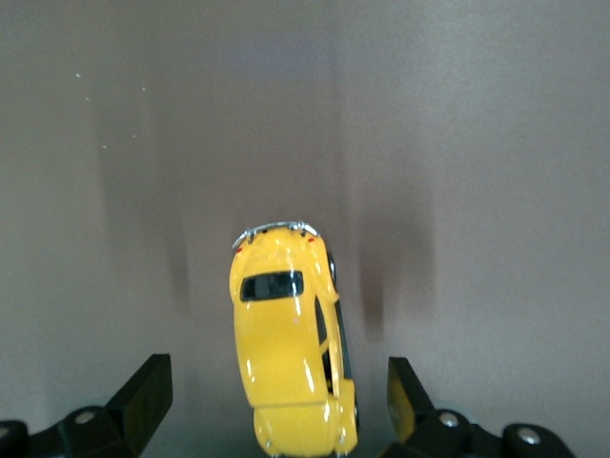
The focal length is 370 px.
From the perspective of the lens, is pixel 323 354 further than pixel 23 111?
No

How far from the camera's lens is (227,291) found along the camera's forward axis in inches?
7.13

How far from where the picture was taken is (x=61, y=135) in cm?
18.5

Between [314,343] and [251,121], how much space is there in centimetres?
10.2

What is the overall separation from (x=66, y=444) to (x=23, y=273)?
0.142 meters

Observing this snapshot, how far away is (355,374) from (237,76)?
149 millimetres

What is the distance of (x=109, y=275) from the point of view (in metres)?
0.190

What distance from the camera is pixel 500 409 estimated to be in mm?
166

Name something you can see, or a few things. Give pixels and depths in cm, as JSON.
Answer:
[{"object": "car", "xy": [286, 353], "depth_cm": 14.5}]

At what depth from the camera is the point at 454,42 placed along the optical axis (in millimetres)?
151

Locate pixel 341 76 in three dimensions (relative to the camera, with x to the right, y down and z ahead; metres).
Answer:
(0.015, -0.067, 0.160)

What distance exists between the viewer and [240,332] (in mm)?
150

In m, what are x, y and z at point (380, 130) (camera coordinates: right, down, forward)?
(0.032, -0.044, 0.160)

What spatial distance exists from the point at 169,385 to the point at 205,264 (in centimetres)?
5.6

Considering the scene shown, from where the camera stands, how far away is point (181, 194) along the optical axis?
0.179 meters

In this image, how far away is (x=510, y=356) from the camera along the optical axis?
163 mm

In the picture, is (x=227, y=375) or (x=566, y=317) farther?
(x=227, y=375)
